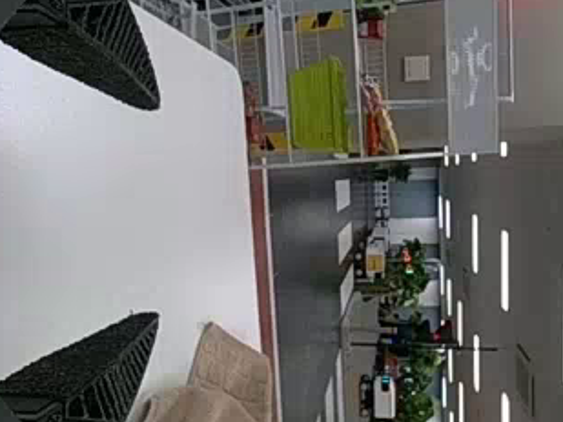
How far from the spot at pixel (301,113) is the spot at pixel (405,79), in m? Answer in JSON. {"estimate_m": 0.83}
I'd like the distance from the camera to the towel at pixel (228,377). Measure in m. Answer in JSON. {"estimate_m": 0.51}
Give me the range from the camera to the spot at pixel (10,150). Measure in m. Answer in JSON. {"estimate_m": 0.27}
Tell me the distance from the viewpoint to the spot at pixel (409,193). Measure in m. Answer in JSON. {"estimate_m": 7.78}
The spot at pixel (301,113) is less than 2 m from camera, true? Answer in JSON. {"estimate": true}
